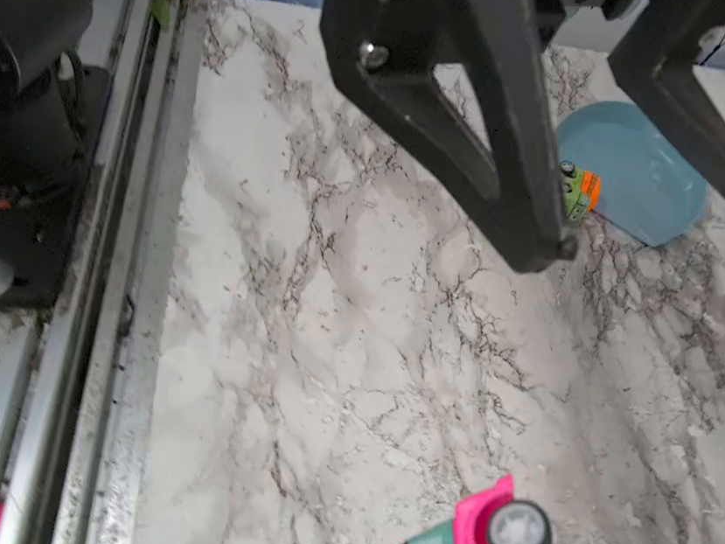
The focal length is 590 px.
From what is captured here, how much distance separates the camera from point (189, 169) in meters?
0.45

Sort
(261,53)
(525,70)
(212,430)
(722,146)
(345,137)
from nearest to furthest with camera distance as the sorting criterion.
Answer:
(525,70), (722,146), (212,430), (345,137), (261,53)

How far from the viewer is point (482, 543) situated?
88 millimetres

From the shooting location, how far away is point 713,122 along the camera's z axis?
0.17 m

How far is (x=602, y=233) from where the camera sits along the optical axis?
467mm

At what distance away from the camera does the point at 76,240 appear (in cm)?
39.9

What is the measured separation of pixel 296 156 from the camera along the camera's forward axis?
1.553 feet

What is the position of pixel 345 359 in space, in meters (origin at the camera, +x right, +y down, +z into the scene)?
(-0.007, 0.052, 0.373)

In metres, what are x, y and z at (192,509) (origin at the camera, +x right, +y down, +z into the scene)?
(-0.084, 0.114, 0.312)

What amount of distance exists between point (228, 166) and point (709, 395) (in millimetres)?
384

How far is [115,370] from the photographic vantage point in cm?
36.3

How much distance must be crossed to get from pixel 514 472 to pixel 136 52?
427 millimetres

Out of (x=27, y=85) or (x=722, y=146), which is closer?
(x=722, y=146)

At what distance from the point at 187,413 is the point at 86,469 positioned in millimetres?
56

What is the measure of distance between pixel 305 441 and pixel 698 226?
1.267 feet

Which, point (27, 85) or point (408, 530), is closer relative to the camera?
point (408, 530)

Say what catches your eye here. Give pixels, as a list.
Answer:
- blue dish (641,169)

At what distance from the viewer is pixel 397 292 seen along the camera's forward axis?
0.41 meters
